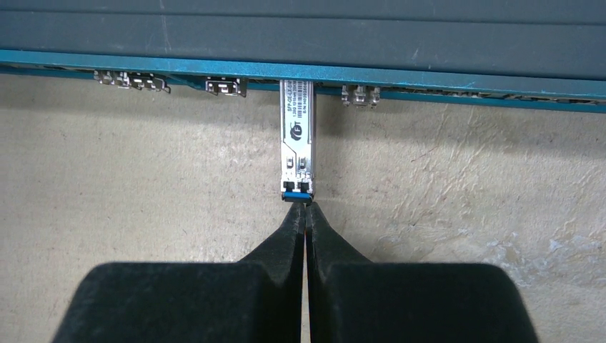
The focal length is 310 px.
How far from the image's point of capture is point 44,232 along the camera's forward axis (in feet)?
0.599

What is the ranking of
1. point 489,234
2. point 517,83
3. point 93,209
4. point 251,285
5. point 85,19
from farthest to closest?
point 93,209 > point 489,234 > point 85,19 > point 517,83 > point 251,285

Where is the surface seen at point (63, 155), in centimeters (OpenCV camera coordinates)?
(-14.0, -1.2, 17.6)

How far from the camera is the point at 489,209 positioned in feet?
0.463

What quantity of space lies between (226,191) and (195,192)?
1.7cm

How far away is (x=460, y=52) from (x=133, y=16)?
120 mm

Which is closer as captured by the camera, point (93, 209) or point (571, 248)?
point (571, 248)

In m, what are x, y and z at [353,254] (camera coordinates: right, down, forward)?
(0.012, 0.022, 0.086)

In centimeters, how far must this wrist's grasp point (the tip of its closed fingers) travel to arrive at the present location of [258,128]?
5.6

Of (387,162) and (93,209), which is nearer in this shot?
(387,162)

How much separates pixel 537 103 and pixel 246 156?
134 millimetres

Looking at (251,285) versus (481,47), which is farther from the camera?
(481,47)

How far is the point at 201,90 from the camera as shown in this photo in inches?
6.26

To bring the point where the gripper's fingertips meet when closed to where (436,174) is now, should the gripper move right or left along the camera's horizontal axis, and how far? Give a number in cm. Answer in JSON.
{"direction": "right", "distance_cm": 6.1}

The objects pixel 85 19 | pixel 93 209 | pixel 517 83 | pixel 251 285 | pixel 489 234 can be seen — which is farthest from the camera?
pixel 93 209

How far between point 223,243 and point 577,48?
164 mm

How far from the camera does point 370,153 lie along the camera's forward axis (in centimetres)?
14.8

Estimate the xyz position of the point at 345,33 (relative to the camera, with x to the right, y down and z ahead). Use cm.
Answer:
(1.2, -4.9, 10.6)

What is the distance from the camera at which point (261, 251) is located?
0.088m

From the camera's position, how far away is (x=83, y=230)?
0.583ft

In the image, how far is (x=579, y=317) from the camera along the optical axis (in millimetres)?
137

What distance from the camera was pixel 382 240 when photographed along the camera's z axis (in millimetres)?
150

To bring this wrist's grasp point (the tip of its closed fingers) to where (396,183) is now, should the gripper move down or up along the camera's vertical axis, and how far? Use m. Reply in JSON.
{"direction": "up", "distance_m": 0.023}

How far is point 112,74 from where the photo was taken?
0.131m

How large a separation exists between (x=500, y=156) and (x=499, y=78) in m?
0.052

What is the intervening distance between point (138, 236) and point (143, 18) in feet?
0.372

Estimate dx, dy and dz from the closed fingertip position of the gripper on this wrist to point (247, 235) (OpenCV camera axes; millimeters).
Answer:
(-30, 5, 14)
